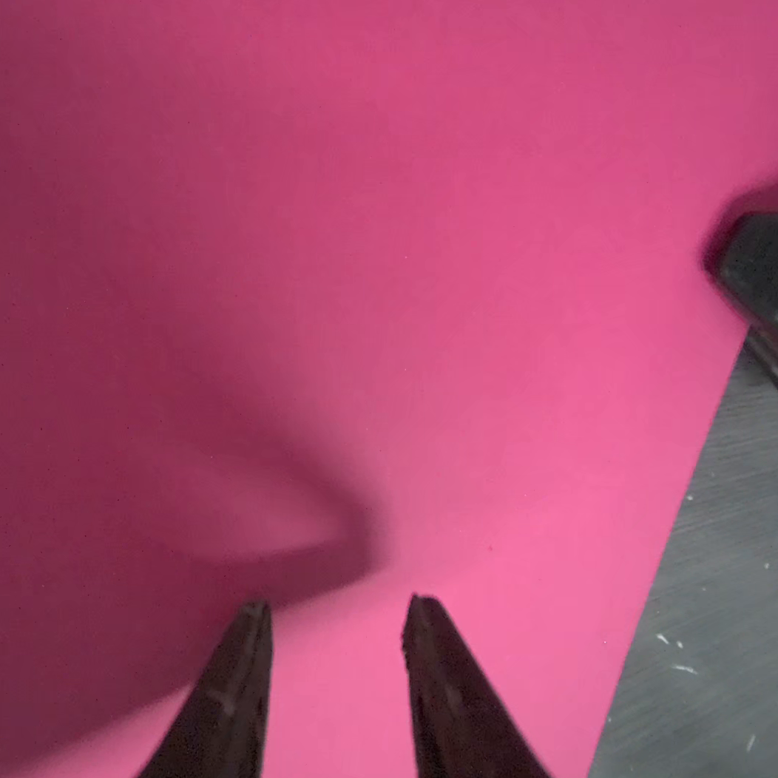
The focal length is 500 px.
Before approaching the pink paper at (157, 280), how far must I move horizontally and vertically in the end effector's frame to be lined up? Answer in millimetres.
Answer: 25 mm left, 64 mm up
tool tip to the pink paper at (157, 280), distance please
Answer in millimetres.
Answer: 69 mm
